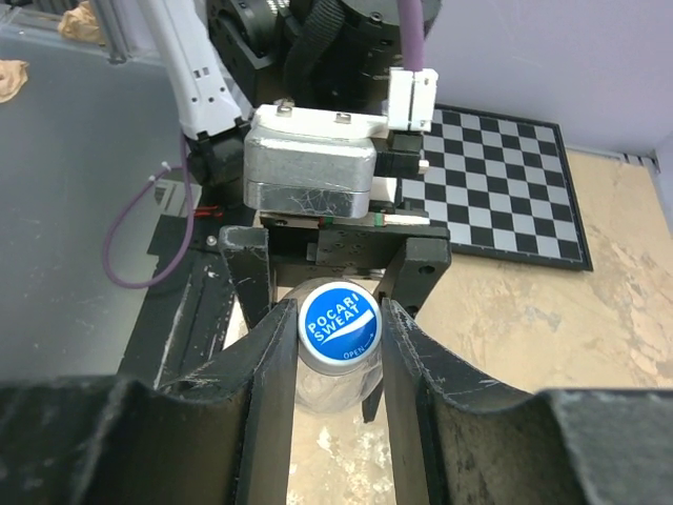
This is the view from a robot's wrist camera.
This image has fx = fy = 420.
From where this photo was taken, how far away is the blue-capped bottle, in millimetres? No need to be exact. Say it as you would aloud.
One hundred thirty millimetres.

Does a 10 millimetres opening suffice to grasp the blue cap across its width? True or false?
False.

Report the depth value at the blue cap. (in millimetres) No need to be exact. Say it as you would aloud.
One hundred thirty-three millimetres.

